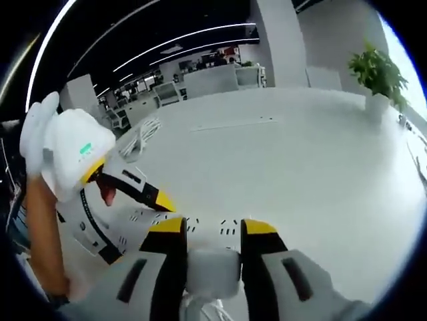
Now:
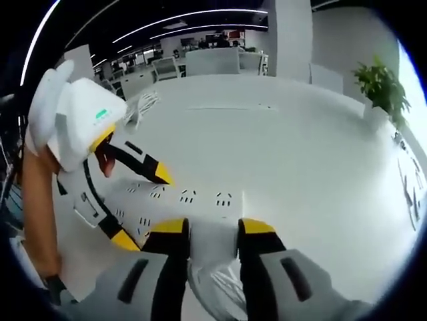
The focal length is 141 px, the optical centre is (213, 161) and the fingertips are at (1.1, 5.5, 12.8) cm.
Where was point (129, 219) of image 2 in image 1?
[131, 246]
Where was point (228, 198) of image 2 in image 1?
[233, 226]
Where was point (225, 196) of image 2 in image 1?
[230, 223]
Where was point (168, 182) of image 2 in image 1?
[170, 209]
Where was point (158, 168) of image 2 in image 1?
[159, 196]
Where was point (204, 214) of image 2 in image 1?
[206, 242]
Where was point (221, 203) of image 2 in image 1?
[226, 232]
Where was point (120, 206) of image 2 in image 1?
[123, 234]
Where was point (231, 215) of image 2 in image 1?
[236, 243]
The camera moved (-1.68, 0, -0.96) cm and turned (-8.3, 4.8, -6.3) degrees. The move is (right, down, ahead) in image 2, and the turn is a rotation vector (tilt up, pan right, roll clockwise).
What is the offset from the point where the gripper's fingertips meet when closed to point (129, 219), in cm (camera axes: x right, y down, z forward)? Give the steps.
Same point in image 1: (131, 246)
Lens distortion: too large to triangulate
Estimated depth ≈ 15.5 cm
Right of the camera ≈ -11.3 cm
Down from the camera ≈ 7.8 cm
From the fingertips = (right, down, depth) − fingertips = (-11.3, 7.8, 15.5) − (1.1, 5.5, 12.8) = (-12.4, 2.3, 2.7) cm
Between the fingers? no
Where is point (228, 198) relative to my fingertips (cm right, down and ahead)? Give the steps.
Same point in image 1: (233, 226)
Lens distortion: small
With the camera's turn undone = (233, 226) rotated by (8.3, -4.8, 6.3) degrees = (215, 203)
Shift in x = 215 − 228 = -13 px
Pixels from centre = 215 − 213 = 2 px
Depth = (focal length × move right − pixels from centre × move ahead) / shift = (141 × (-1.68) − 2 × (-0.96)) / (-13) = (-236.88 − (-1.92)) / (-13) = -234.96 / (-13) = 18.1 cm
Right of the camera ≈ 2.0 cm
Down from the camera ≈ 5.0 cm
From the fingertips = (right, down, depth) − fingertips = (2.0, 5.0, 18.1) − (1.1, 5.5, 12.8) = (0.9, -0.5, 5.3) cm
Between the fingers? no
